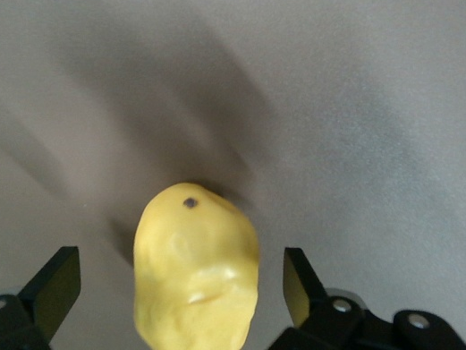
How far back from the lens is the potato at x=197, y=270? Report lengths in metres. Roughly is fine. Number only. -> 0.12
